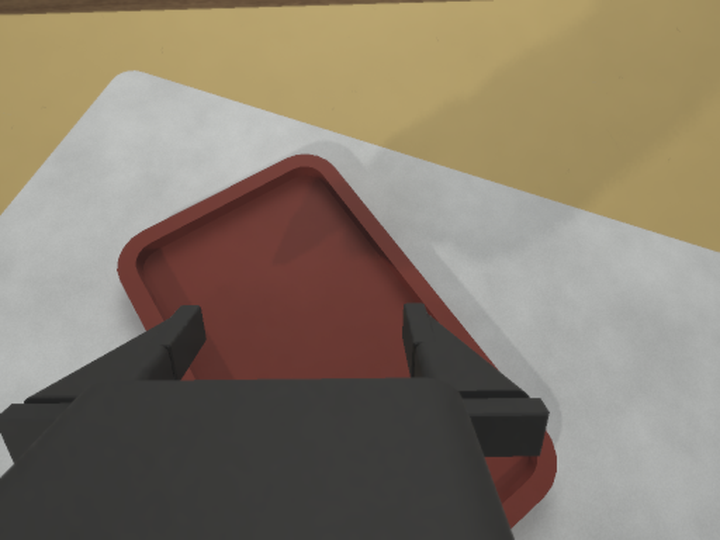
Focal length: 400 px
<question>depth of the tray near <300, 293></question>
<answer>7.3 inches</answer>
<question>Between the tray near <300, 293> and the spot at pixel <203, 89>, how far is it?</question>
<answer>5.5 inches</answer>
<question>In terms of distance from the camera, by what margin does the spot at pixel <55, 21> exceed the spot at pixel <695, 277>?</question>
<answer>1.7 inches</answer>
<question>If I'm looking through this camera, how far away is the spot at pixel <203, 89>?</question>
<answer>9.2 inches</answer>
<question>Which of these two is further from the camera: the spot at pixel <378, 83>, the spot at pixel <269, 270>?</question>
<answer>The spot at pixel <378, 83></answer>
<question>Could you estimate how far the spot at pixel <477, 328> is from the camera?</question>
<answer>7.3 inches</answer>
<question>Estimate the real-world distance between the spot at pixel <378, 83> and the spot at pixel <286, 239>.</question>
<answer>4.7 inches</answer>
